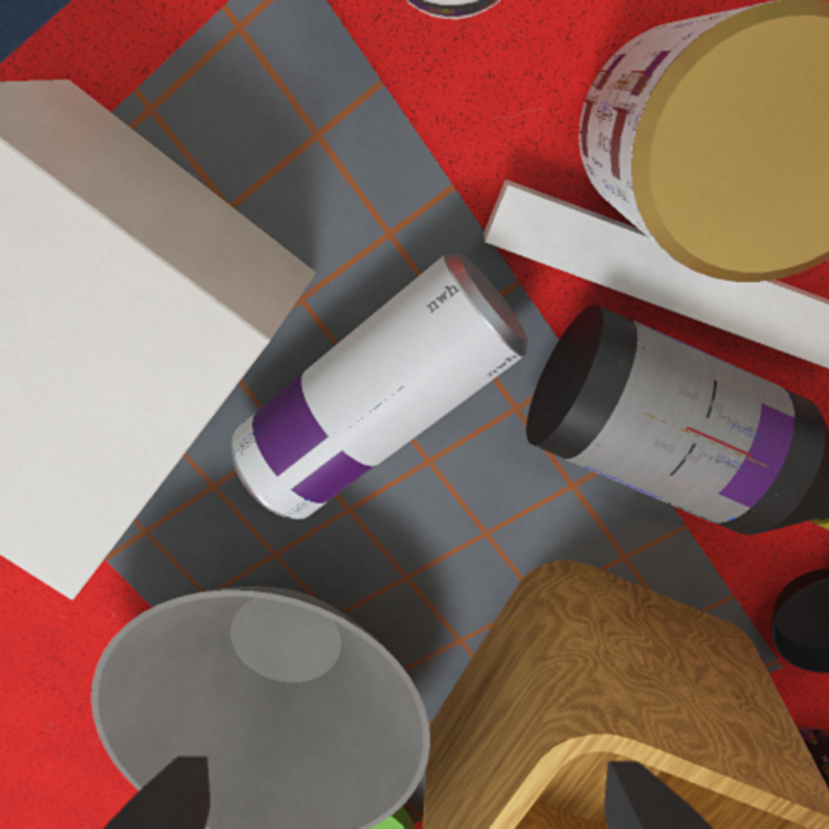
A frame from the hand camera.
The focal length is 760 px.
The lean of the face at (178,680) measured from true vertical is 38 deg.
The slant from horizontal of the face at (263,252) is 90 deg.
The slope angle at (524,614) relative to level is 90 deg.
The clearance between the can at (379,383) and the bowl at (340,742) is 0.03 metres.
